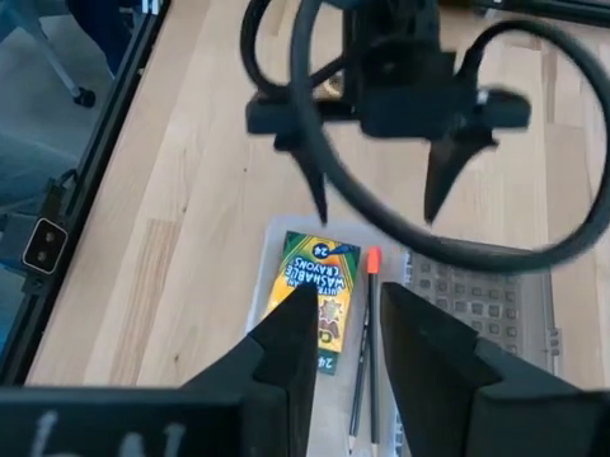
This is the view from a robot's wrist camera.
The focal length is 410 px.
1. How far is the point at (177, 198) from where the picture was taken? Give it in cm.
43cm
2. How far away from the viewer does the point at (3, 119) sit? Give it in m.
1.27m
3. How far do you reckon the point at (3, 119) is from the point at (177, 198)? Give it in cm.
121cm
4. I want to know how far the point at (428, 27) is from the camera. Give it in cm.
24cm
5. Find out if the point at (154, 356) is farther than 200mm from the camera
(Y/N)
Y
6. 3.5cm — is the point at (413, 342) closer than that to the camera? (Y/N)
N
